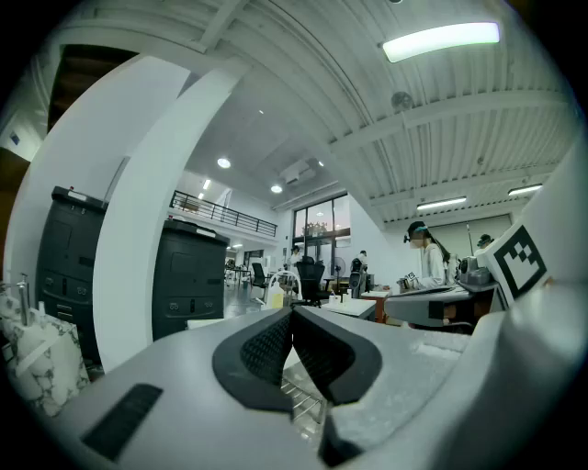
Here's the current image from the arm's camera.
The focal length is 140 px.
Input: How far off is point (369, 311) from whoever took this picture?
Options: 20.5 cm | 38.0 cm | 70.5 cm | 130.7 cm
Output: 130.7 cm
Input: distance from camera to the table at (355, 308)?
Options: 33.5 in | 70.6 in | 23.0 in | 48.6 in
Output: 48.6 in
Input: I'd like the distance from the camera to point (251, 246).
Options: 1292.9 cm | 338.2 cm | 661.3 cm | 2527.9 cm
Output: 661.3 cm
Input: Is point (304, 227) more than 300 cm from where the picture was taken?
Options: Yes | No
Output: Yes
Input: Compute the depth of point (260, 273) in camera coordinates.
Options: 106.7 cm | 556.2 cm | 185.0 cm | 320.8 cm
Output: 320.8 cm
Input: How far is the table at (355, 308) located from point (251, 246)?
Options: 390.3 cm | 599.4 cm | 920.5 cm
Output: 599.4 cm
